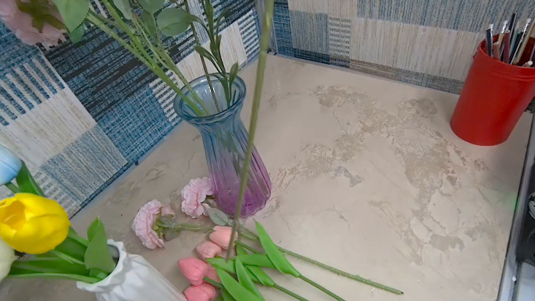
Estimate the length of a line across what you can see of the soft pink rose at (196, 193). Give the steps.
Physical size ≈ 7.1 cm
Edge pixels: (187, 214), (204, 177)
Size in the image = √((204 - 187)² + (214 - 177)²) = 41 px
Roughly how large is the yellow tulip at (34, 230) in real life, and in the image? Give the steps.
Physical size ≈ 3.8 cm
Edge pixels: (18, 193), (43, 252)
Size in the image = √((43 - 18)² + (252 - 193)²) = 64 px
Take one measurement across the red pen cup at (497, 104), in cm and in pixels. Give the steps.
Physical size ≈ 14.6 cm
Edge pixels: (482, 145), (512, 65)
Size in the image = √((512 - 482)² + (145 - 65)²) = 85 px
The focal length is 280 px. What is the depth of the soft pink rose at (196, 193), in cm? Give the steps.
Distance = focal length · physical size / size in the image = 280 · 7.1 / 41 = 48.5 cm
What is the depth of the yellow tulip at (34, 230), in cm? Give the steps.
Distance = focal length · physical size / size in the image = 280 · 3.8 / 64 = 16.6 cm
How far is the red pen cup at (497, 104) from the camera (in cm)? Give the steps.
Distance = focal length · physical size / size in the image = 280 · 14.6 / 85 = 48.1 cm
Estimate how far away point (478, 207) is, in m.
0.469
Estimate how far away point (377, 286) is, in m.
0.413
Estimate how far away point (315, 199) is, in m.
0.528
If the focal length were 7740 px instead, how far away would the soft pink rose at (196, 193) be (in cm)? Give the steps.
Distance = focal length · physical size / size in the image = 7740 · 7.1 / 41 = 1340.3 cm
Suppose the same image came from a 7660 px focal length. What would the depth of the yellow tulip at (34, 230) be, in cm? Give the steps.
Distance = focal length · physical size / size in the image = 7660 · 3.8 / 64 = 454.8 cm
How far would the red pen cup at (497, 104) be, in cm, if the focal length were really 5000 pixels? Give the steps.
Distance = focal length · physical size / size in the image = 5000 · 14.6 / 85 = 858.8 cm
